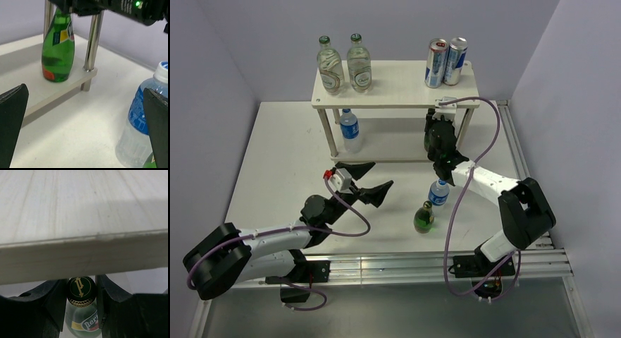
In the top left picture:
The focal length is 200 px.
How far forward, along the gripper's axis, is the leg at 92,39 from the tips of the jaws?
The approach-axis offset between the TCP and the leg at 92,39 is 26.5 centimetres.
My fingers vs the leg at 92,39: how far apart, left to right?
The lateral shift required before the jaws line up with the leg at 92,39 is 0.2 centimetres right.
